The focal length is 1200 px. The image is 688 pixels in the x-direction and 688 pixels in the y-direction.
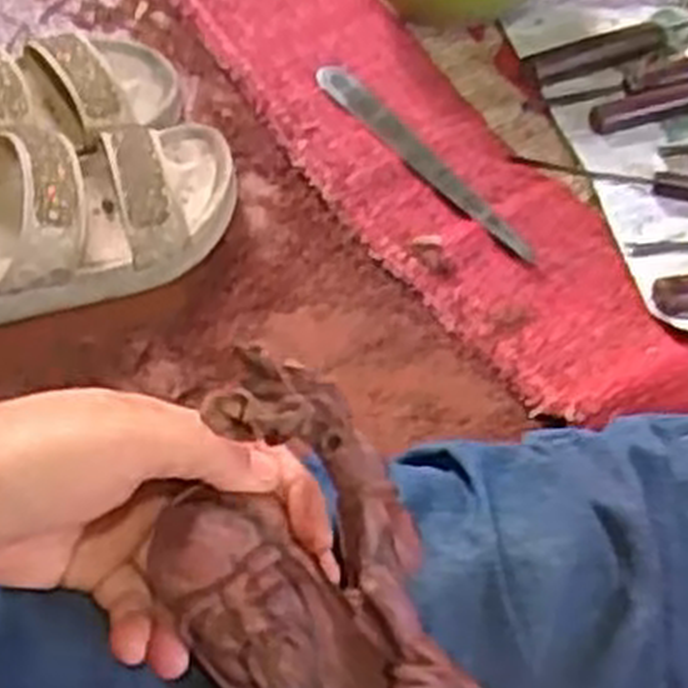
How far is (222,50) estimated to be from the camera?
2.570ft

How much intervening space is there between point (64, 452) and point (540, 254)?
0.406m

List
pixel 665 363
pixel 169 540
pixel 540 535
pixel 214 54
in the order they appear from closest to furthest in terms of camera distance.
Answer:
pixel 169 540 < pixel 540 535 < pixel 665 363 < pixel 214 54

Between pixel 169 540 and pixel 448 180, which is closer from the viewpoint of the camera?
pixel 169 540

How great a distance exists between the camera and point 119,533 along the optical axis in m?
0.421

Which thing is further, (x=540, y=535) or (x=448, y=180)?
(x=448, y=180)

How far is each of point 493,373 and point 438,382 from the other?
0.031 meters

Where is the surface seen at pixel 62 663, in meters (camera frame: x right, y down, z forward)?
(-0.096, 0.108, 0.416)

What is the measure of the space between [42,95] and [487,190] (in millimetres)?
282

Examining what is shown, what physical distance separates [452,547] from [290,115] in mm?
392

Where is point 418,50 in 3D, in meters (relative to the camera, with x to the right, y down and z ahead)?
(0.051, -0.199, 0.799)

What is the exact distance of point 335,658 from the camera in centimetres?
40.3

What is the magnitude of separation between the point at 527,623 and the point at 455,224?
0.310m

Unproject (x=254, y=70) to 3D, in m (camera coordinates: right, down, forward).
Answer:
(-0.060, -0.182, 0.781)

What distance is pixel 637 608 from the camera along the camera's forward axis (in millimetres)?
467

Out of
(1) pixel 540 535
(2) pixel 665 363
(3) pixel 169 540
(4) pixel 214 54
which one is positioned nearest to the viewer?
(3) pixel 169 540

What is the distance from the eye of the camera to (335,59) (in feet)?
2.611

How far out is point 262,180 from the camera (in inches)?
29.17

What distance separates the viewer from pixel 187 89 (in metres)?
0.766

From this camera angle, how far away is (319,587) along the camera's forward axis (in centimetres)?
40.3

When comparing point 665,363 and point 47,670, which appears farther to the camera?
point 665,363

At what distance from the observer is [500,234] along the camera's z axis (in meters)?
0.712

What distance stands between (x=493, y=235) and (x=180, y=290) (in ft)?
0.617
